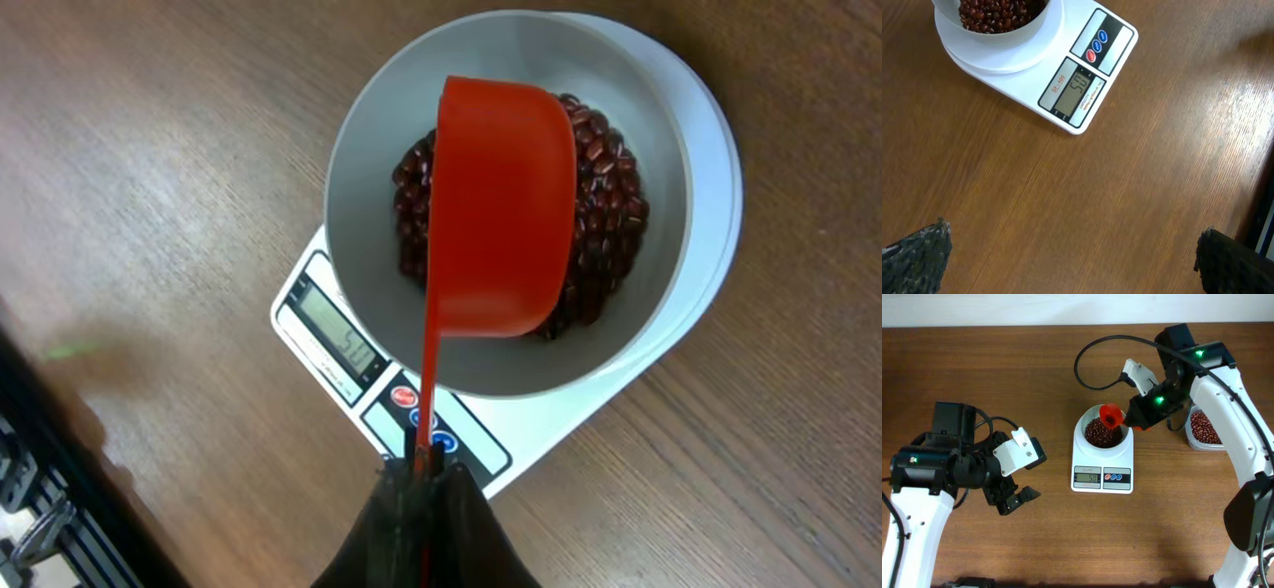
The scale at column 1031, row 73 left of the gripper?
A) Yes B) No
A
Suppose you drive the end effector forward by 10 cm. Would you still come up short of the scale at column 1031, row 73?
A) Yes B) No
A
